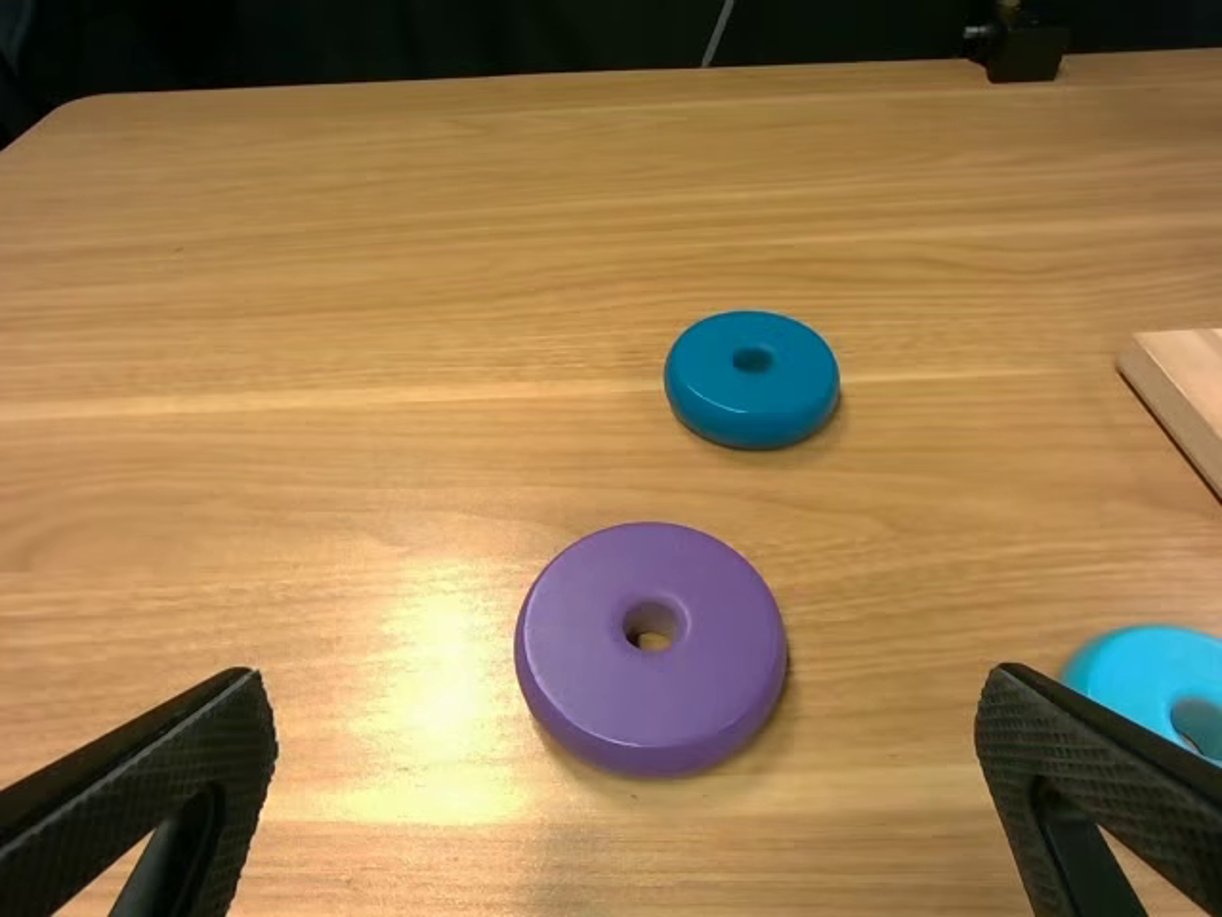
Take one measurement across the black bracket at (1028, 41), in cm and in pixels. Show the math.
True size ≈ 6.7 cm
Opposite edges: (965, 41), (1068, 41)
Apparent size = 1068 − 965 = 103 px
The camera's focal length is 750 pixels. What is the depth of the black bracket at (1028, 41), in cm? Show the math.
Depth = focal length × true size ÷ apparent size = 750 × 6.7 ÷ 103 = 48.8 cm
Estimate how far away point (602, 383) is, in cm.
31.1
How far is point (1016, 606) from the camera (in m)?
0.231
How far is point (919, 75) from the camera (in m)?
0.528
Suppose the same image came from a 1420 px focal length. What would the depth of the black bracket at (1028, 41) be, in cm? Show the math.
Depth = focal length × true size ÷ apparent size = 1420 × 6.7 ÷ 103 = 92.4 cm
